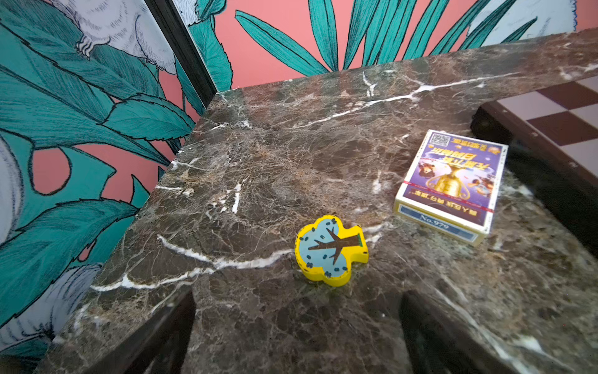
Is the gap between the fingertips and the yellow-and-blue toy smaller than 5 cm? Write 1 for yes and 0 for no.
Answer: 0
